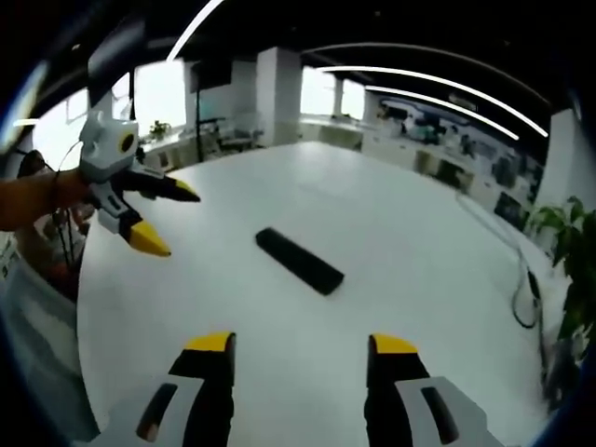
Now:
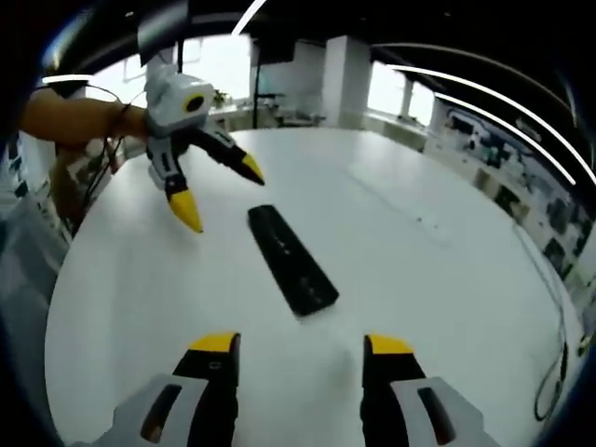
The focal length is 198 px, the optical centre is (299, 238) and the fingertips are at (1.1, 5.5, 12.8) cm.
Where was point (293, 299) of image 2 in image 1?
[314, 284]
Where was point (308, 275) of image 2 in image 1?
[314, 265]
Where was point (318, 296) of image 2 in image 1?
[326, 280]
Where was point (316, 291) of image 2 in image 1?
[325, 276]
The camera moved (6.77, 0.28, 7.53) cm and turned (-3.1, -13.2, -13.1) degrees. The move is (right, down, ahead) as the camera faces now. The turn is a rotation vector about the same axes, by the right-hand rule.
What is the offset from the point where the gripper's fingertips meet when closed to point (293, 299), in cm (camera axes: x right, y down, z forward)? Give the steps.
In image 1: (314, 284)
Lens distortion: small
Without the rotation = (314, 284) rotated by (3.1, 13.2, 13.1) degrees = (351, 282)
Shift in x = 351 - 293 = 58 px
Pixels from centre = 351 - 299 = 52 px
Depth = (focal length * move right - pixels from centre * move ahead) / shift = (198 * 6.77 - 52 * 7.53) / 58 = (1340.46 - 391.56) / 58 = 948.9 / 58 = 16.4 cm
Right of the camera ≈ -0.5 cm
Down from the camera ≈ 5.2 cm
Offset = (right, down, depth) - fingertips = (-0.5, 5.2, 16.4) - (1.1, 5.5, 12.8) = (-1.6, -0.3, 3.6) cm
Between the fingers? no
